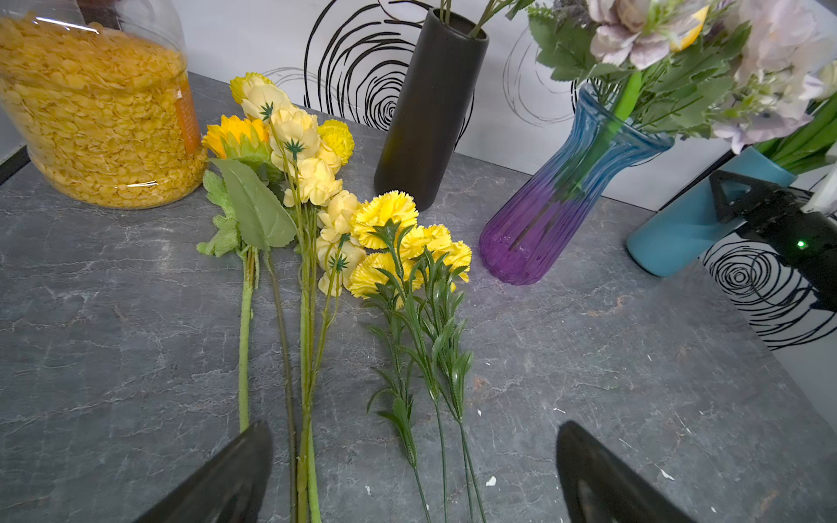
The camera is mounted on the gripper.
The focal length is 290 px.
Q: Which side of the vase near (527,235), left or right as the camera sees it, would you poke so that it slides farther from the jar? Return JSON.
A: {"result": "left"}
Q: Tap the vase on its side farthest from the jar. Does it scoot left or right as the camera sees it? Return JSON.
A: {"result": "left"}
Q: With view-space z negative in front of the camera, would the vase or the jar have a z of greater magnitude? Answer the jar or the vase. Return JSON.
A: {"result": "the vase"}
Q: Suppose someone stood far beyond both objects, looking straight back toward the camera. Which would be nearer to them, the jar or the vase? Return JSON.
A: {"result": "the vase"}
